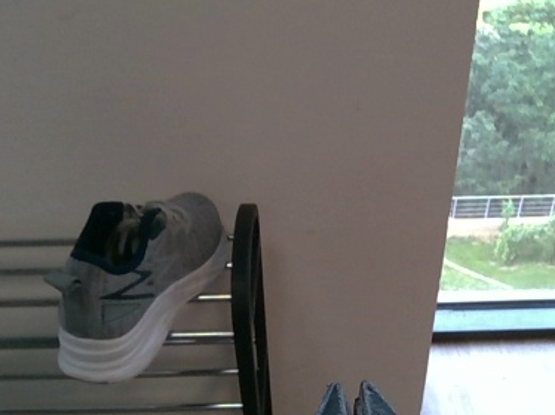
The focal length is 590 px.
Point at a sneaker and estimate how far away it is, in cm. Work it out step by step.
Location: (141, 261)
Opposite edges: (78, 240), (174, 315)
Size in the image = √((174 - 78)² + (315 - 240)²) = 122 px
True size ≈ 10.6 cm
Distance = focal length · true size / size in the image = 590 · 10.6 / 122 = 51.3 cm
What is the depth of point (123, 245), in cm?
50.5
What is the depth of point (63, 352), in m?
0.477
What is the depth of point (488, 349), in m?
1.307
